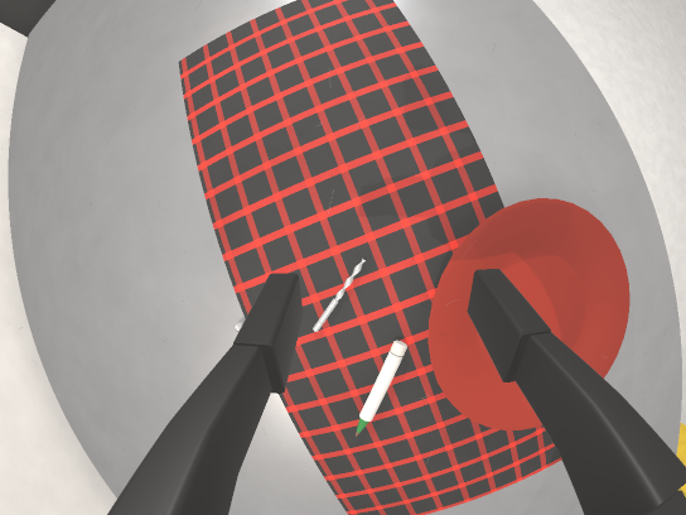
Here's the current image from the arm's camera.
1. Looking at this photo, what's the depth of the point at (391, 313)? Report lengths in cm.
21.6 cm
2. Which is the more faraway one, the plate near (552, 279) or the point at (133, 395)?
the point at (133, 395)
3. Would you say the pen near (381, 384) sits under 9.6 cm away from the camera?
no
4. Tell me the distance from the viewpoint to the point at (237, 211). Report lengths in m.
0.229 m
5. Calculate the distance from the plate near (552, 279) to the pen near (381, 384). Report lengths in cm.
15.3 cm
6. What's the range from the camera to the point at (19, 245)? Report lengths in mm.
293 mm
